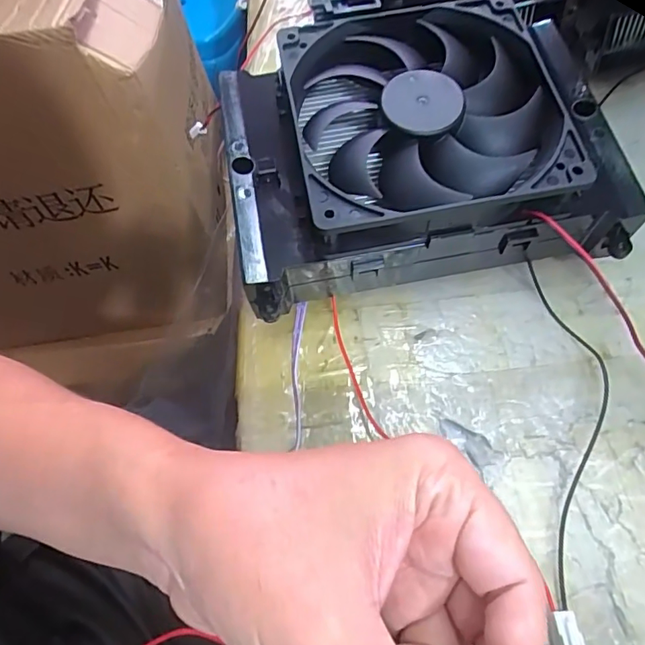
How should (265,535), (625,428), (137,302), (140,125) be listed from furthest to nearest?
(137,302), (140,125), (625,428), (265,535)

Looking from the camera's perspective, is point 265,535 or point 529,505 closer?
point 265,535

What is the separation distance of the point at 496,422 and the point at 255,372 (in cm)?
12.2

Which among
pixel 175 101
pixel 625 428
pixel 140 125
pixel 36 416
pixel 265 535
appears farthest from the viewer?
pixel 175 101

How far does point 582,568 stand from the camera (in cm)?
21.4

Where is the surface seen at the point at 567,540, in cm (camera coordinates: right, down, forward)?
(10.3, 9.2, 21.9)

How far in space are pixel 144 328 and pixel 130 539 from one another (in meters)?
0.580

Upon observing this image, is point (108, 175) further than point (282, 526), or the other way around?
point (108, 175)

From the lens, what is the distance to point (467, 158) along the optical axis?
230 mm

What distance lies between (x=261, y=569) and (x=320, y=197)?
14.5cm

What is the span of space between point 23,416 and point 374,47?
23.1 centimetres

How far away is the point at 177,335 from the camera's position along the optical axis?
0.733m

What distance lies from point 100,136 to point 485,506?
438mm

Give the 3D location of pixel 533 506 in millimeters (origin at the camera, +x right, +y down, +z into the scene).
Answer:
(92, 80, 227)

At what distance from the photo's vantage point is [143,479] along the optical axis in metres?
0.165

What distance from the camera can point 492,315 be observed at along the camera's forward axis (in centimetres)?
27.1

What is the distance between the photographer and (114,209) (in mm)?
519

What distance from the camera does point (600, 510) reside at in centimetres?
22.4

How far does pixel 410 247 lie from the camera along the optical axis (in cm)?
23.2

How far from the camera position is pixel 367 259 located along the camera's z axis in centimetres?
23.6

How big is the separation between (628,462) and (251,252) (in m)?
0.194

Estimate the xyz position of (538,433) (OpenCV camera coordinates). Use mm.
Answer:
(101, 51, 242)

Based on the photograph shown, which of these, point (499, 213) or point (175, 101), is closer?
point (499, 213)
